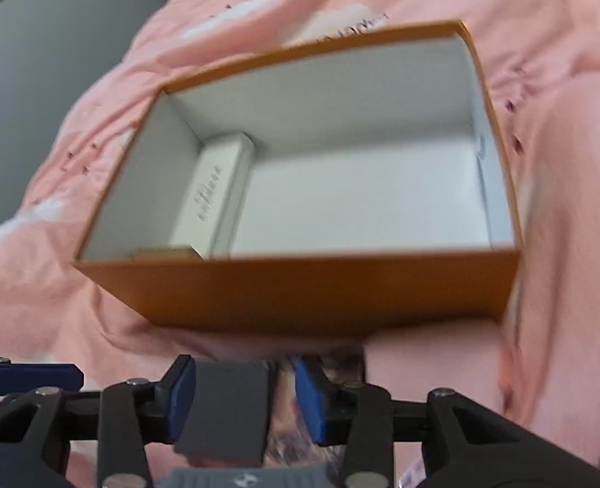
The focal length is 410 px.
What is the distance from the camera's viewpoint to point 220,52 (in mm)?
538

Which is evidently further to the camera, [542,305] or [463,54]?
[463,54]

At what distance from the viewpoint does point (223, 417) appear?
260 mm

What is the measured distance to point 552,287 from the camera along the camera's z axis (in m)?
0.22

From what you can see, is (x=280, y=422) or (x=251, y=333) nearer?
(x=280, y=422)

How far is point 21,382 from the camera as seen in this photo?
0.18m

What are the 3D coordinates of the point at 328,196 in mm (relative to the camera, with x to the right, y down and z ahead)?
(27, -43, 374)

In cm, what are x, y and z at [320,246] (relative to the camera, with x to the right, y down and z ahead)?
(1.7, 0.2, 34.8)

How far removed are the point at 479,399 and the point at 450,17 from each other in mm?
408

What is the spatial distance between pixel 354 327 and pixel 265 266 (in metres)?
0.09

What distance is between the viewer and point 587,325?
18.5 cm

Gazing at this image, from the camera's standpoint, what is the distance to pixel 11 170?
1.23 m

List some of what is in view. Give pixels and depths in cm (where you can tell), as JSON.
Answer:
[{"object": "orange box", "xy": [309, 293], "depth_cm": 23.6}, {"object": "small brown box", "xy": [165, 253]}, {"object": "grey box", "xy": [227, 414], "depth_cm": 26.0}]

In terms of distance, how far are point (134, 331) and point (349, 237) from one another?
0.20 m

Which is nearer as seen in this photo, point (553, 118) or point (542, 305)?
point (542, 305)

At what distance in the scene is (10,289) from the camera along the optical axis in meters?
0.33

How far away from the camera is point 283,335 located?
0.30 meters

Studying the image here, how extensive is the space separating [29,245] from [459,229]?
40.7 cm
